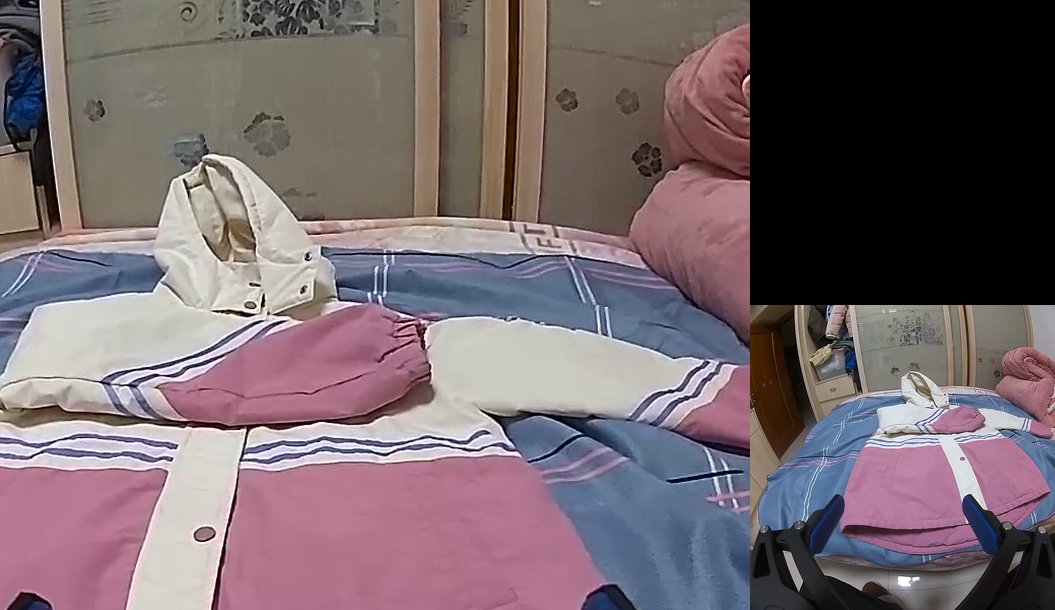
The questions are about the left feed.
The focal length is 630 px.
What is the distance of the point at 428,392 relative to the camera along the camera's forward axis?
578 millimetres

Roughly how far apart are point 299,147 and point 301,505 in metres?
0.989

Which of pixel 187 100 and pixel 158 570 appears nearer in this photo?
pixel 158 570

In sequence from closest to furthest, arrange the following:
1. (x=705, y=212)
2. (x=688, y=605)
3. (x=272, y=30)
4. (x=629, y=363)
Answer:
(x=688, y=605), (x=629, y=363), (x=705, y=212), (x=272, y=30)

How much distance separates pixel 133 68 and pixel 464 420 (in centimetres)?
106.1

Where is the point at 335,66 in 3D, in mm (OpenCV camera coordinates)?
(-72, -496, 1225)

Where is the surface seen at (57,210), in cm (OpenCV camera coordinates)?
(-75.5, -25.3, 136.7)

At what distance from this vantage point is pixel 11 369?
54.2cm

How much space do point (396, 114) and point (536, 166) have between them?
31.8 centimetres

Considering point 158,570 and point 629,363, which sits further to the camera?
point 629,363

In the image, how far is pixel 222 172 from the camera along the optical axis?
34.80 inches

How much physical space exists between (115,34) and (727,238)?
3.922ft

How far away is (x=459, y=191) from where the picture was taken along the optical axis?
1.358 metres

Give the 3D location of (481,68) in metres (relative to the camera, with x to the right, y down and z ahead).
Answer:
(0.231, -0.511, 1.265)

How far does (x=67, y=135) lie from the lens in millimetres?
1212

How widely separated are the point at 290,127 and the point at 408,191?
28.3cm

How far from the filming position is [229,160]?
2.843 ft

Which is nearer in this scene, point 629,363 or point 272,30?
point 629,363

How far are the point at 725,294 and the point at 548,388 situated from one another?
0.436 m

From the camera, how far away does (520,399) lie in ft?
1.849

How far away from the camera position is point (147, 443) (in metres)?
0.491

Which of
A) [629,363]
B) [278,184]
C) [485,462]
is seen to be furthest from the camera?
[278,184]

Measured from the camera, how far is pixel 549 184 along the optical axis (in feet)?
4.378
